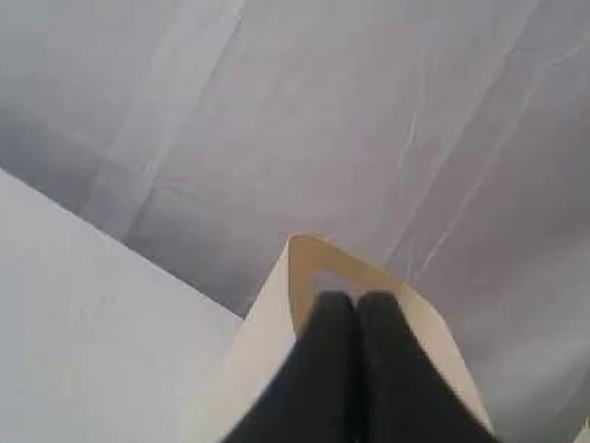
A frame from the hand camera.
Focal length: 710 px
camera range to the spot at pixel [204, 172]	82 cm
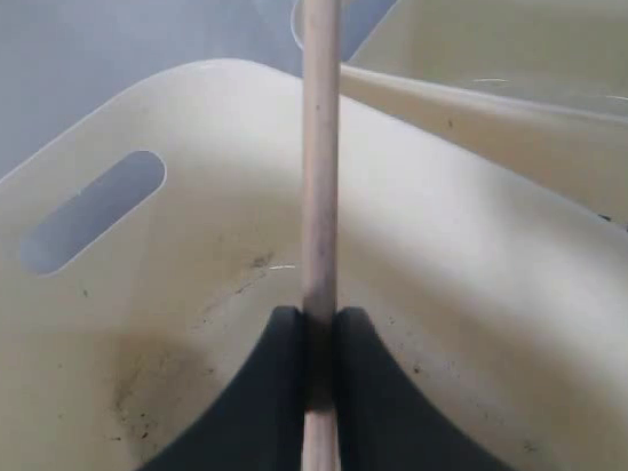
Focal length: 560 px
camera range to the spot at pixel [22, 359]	26 cm
